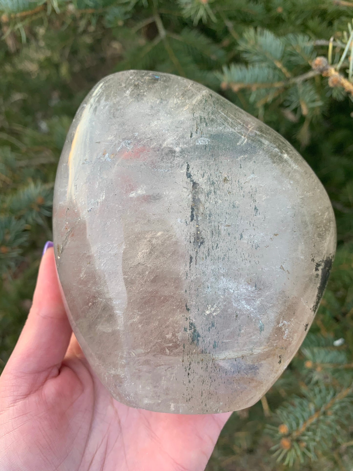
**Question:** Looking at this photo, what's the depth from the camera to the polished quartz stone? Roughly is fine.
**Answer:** Close to 7 inches.

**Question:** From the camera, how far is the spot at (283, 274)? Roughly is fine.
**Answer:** About 7 inches from the camera.

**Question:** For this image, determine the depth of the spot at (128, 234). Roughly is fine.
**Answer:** Depth: 7 inches.

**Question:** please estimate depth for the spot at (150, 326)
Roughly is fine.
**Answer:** I'd say 7 inches.

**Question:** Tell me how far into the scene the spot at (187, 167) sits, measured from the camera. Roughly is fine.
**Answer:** Looks like 7 inches.

